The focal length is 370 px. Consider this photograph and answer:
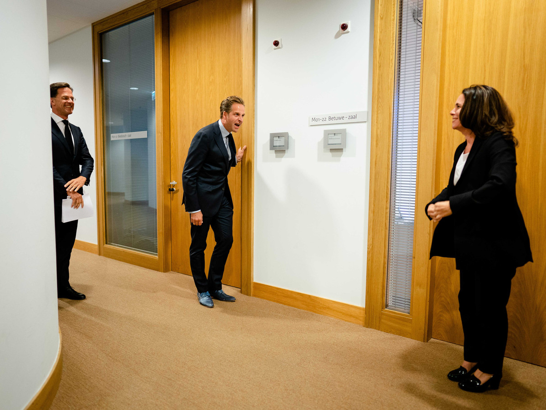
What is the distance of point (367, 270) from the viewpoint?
2615mm

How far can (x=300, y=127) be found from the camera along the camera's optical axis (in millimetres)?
2927

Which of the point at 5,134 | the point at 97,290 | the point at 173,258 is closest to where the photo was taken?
the point at 5,134

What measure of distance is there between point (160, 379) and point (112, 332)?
748 mm

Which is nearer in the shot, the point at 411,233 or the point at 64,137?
the point at 411,233

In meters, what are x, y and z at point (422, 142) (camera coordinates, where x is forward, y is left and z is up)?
(2.32, -0.94, 0.39)

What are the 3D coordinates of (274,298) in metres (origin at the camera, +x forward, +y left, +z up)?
(3.15, -0.01, -0.79)

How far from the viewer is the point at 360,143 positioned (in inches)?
103

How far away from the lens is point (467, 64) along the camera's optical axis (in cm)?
222

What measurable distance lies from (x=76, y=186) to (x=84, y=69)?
258cm

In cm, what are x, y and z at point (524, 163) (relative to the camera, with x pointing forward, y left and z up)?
(208, -141, 23)

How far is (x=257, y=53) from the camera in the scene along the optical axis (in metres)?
3.15

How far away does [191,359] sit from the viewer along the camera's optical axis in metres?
2.17

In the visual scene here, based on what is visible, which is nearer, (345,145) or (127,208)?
(345,145)

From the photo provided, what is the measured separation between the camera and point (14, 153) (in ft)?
4.82

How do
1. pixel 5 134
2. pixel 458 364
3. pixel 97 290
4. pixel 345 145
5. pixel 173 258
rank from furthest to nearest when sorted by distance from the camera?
pixel 173 258, pixel 97 290, pixel 345 145, pixel 458 364, pixel 5 134

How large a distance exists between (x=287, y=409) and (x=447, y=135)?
1.81m

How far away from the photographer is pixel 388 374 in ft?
6.61

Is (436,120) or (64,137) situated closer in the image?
(436,120)

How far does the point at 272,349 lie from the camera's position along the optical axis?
7.54 feet

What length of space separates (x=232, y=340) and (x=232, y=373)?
0.39 m

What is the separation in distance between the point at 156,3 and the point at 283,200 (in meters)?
2.54

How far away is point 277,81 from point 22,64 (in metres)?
1.89
